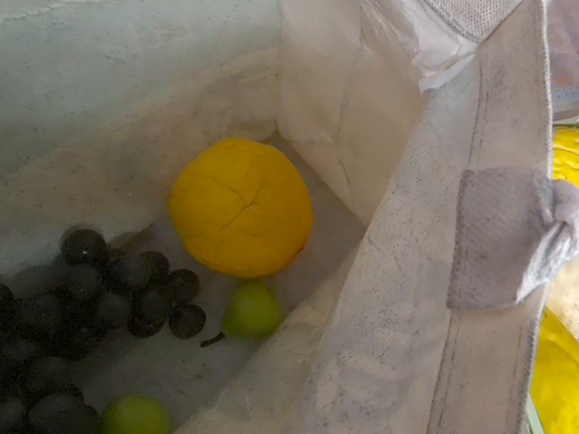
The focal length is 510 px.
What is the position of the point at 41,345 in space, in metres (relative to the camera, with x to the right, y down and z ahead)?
(-0.105, 0.053, 0.281)

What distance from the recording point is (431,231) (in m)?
0.149

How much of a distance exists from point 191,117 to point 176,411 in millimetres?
150

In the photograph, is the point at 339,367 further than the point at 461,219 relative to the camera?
Yes

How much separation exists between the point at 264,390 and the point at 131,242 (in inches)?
4.36

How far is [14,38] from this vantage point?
9.20 inches

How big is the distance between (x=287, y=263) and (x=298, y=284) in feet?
0.100

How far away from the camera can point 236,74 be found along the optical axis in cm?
30.6

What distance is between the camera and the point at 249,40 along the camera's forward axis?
11.36 inches

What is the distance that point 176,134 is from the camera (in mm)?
313

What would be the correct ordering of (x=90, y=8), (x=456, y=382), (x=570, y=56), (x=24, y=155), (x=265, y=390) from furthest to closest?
1. (x=570, y=56)
2. (x=265, y=390)
3. (x=24, y=155)
4. (x=90, y=8)
5. (x=456, y=382)

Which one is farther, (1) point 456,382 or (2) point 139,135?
(2) point 139,135

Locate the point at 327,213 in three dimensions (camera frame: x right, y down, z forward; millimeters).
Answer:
(27, -3, 346)

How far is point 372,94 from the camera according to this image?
0.795 feet

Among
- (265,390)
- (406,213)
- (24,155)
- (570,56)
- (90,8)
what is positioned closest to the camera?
(406,213)

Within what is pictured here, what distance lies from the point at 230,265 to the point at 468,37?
7.17 inches

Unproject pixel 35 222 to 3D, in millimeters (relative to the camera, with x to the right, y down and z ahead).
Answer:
(-113, 1, 290)

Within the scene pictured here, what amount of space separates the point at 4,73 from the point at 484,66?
0.191 m

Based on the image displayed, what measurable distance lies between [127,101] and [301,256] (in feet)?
0.410

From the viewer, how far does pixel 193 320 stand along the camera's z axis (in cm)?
31.0

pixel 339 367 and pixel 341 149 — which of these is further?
pixel 341 149

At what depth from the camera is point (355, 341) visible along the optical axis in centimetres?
16.3

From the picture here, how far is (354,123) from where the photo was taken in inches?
10.87
